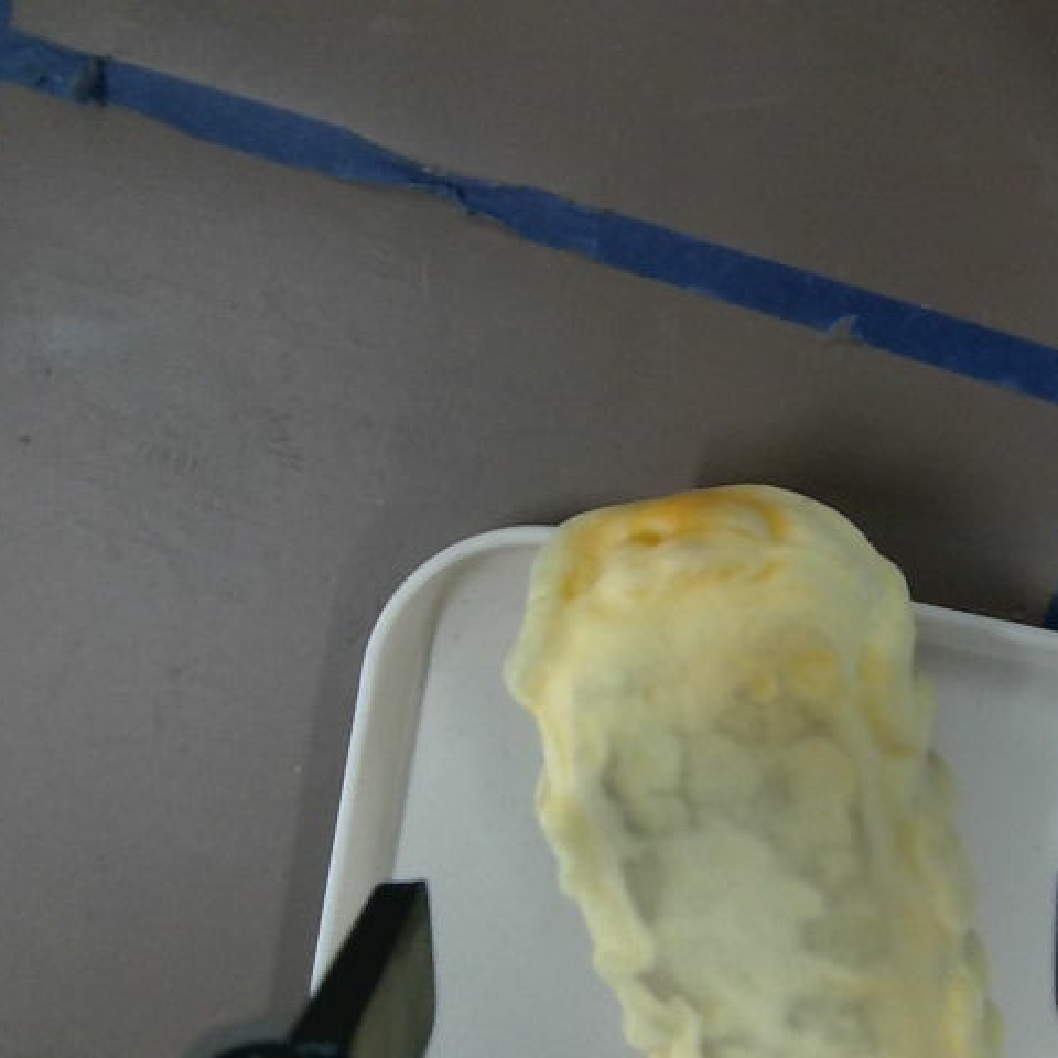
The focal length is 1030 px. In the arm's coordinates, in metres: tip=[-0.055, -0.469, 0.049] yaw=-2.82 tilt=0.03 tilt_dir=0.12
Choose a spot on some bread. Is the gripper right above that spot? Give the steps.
Bread: pixel (748, 787)
Going straight down, the gripper lands at: (736, 889)
Offset right in the image ≈ 0.002 m
Offset up in the image ≈ 0.018 m
Image right, in the arm's axes = (cos(yaw), sin(yaw)) = (cos(-2.82), sin(-2.82)) = (-0.949, -0.316)
Image up, in the arm's axes = (-sin(yaw), cos(yaw)) = (0.316, -0.949)
Move = offset right × image right + offset up × image up = 0.002 × (-0.949, -0.316) + 0.018 × (0.316, -0.949) = (0.004, -0.018) m
Target = tip + move = (-0.055, -0.469) + (0.004, -0.018) = (-0.051, -0.487) m
Length of the move = √(0.004² + (-0.018)²) = 0.018 m
Lined up (within 0.02 m)? 0.018 < 0.02, so yes
